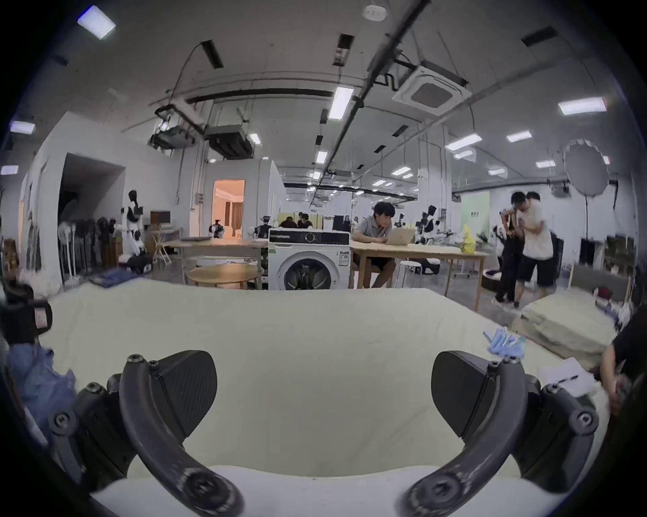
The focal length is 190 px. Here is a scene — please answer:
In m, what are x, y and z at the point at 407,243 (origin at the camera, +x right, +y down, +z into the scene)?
(0.858, -0.158, 1.848)

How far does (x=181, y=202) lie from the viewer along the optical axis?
4710mm

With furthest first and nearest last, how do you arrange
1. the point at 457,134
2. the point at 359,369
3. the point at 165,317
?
the point at 457,134, the point at 165,317, the point at 359,369

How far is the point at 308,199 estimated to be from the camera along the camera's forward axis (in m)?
8.03

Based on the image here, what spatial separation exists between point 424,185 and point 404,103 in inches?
155.08

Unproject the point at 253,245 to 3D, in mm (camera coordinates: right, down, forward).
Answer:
(-505, -91, 1327)

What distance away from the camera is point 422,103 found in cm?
233.6

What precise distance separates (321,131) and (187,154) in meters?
5.40

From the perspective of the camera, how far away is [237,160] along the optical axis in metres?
5.44

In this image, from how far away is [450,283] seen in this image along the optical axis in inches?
124.29

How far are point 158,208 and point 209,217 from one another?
1.81m

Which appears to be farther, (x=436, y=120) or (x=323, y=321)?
(x=436, y=120)

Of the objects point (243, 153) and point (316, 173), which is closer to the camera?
point (243, 153)

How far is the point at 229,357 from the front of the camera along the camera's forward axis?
375mm

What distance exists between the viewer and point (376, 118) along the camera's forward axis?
5662mm

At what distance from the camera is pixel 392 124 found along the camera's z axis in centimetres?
589.3

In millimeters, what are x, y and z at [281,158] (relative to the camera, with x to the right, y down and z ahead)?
(-1951, -4632, 7990)

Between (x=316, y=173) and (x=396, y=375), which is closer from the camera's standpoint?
(x=396, y=375)

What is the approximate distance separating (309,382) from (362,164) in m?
9.50

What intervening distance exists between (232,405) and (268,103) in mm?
7476

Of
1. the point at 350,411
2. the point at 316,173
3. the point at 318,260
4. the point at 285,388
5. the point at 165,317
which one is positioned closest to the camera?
the point at 350,411

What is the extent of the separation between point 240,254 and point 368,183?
26.094 ft

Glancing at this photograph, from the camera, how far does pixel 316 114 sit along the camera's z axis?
5839mm
